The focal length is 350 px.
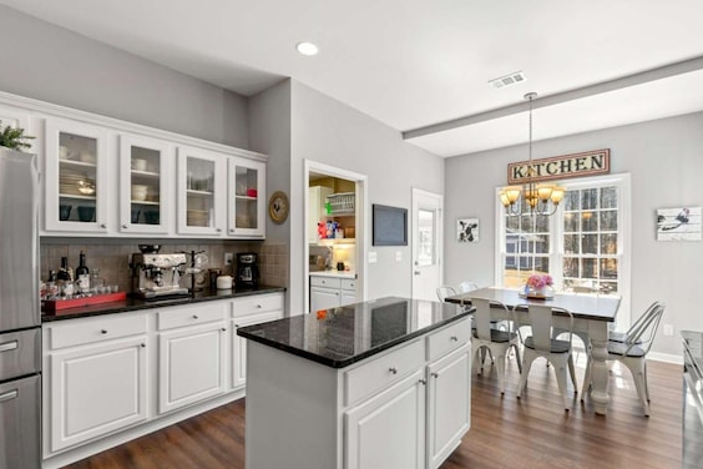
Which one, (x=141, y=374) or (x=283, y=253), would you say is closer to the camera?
(x=141, y=374)

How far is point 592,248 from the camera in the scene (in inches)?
177

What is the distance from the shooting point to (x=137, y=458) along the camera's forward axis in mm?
2290

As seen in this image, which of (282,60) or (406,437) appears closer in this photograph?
(406,437)

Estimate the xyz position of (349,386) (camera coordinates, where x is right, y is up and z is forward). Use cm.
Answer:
(-1, -60, 139)

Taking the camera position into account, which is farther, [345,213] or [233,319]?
[345,213]

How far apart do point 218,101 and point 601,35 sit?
11.1 feet

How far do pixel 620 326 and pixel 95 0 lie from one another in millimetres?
5987

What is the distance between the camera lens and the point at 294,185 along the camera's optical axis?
3435 mm

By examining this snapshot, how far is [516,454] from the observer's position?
2.19 meters

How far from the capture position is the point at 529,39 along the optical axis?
2663 mm

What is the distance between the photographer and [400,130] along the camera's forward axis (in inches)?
192

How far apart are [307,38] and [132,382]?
2.80 metres

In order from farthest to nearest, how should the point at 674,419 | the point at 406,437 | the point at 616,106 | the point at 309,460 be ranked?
the point at 616,106 > the point at 674,419 > the point at 406,437 > the point at 309,460

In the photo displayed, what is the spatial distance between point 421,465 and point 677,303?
3956mm

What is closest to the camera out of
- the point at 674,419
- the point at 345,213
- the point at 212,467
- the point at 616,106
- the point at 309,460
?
the point at 309,460

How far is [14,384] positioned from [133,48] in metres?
2.55

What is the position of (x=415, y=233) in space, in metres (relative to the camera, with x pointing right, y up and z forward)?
(0.95, 0.00, 5.13)

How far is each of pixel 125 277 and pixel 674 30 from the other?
15.1 feet

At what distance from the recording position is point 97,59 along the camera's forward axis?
2.92 metres

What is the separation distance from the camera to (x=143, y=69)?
10.4 feet

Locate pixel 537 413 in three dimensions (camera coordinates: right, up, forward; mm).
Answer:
(1500, -1439, 2716)

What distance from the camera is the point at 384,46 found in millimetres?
2847
